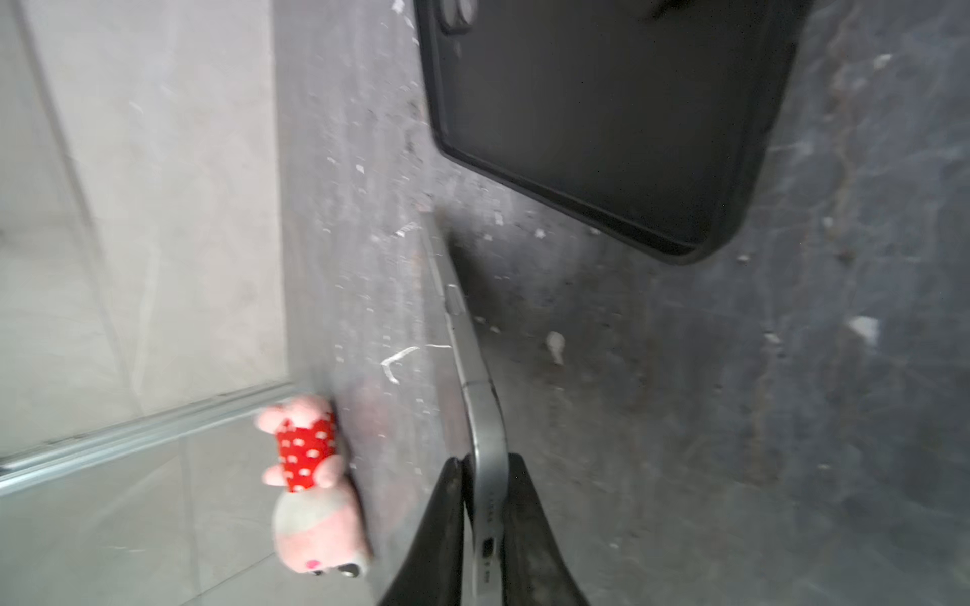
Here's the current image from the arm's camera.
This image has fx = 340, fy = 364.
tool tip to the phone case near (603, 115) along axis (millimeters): 69
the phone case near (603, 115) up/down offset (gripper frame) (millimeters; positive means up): 85
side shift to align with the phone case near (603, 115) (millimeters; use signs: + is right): 42
